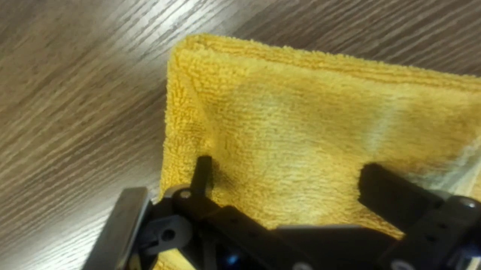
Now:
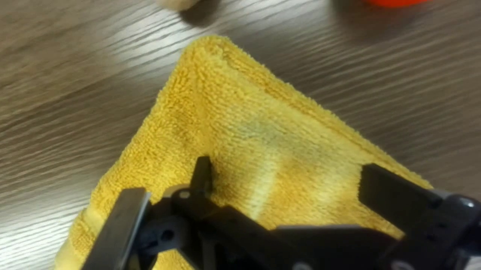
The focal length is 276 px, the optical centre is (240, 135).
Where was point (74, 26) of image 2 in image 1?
out of view
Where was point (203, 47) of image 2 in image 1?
moved
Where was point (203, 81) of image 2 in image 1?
moved
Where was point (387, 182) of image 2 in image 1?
on the gripper
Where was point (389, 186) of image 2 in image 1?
on the gripper
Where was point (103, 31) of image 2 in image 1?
out of view
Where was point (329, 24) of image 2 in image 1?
out of view
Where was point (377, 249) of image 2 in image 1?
on the gripper
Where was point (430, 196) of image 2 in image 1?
on the gripper
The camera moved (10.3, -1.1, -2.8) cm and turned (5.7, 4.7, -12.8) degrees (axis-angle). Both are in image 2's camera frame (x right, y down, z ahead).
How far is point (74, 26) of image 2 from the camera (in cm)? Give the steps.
In image 1: out of view, so can't triangulate
Estimated depth ≈ 17.3 cm
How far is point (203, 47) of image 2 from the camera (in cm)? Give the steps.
In image 1: it moved, so can't triangulate
Estimated depth ≈ 14.5 cm
